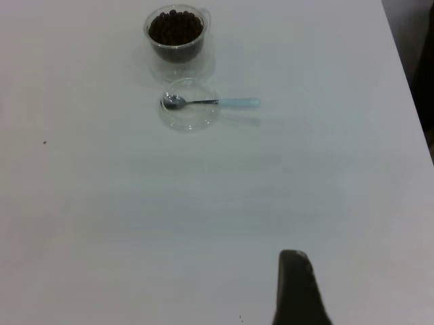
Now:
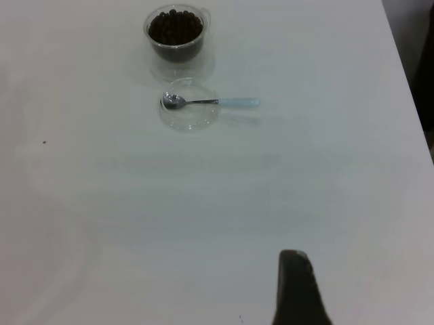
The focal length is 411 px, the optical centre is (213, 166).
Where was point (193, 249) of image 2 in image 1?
[193, 249]
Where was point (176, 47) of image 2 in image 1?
[176, 48]
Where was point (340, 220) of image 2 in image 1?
[340, 220]
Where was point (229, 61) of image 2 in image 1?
[229, 62]
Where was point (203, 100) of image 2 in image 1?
[203, 100]
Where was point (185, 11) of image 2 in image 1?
[185, 12]
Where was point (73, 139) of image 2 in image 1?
[73, 139]
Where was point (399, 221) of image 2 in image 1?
[399, 221]
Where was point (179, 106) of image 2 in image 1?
[179, 106]
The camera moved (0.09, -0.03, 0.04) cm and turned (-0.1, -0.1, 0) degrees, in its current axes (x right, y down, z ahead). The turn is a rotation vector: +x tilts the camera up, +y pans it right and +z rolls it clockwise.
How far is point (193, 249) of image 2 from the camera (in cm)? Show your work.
Match in image 1: (193, 249)
Lens distortion: small
Without the rotation = (193, 249) rotated by (0.1, 0.1, 0) degrees = (194, 248)
Shift in x = 194 − 193 = 1 px, too small to triangulate
Depth ≈ 48.3 cm
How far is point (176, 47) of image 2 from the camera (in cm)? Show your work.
Match in image 1: (176, 48)
Lens distortion: small
Without the rotation = (176, 48) rotated by (0.1, 0.1, 0) degrees = (177, 47)
Shift in x = 177 − 176 = 1 px, too small to triangulate
Depth ≈ 54.9 cm
